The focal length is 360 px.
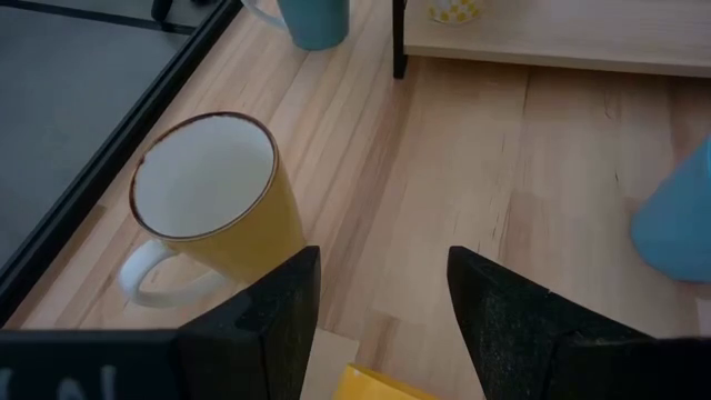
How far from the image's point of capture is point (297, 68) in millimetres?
432

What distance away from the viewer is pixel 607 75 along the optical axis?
38.4cm

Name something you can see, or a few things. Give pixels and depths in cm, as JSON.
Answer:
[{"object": "cream-yellow mug", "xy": [206, 200], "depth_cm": 21.2}]

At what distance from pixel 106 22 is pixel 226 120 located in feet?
8.512

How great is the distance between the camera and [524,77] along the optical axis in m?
0.393

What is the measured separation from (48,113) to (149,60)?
0.548m

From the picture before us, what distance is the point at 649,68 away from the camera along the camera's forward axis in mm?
334

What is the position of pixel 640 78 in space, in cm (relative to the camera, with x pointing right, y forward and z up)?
(30.1, 37.9, 13.4)

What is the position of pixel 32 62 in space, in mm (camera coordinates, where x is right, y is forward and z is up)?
(-1826, 2000, 792)

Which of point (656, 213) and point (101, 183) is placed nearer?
point (656, 213)

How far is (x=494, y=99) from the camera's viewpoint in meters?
0.381

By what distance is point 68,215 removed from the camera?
1.105 feet

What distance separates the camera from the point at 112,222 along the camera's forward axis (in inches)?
13.53

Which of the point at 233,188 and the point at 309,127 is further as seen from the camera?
the point at 309,127

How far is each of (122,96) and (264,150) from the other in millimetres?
1995

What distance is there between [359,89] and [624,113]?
0.274m

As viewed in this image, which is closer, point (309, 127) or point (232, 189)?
point (232, 189)

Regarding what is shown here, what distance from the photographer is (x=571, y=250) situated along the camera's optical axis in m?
0.294
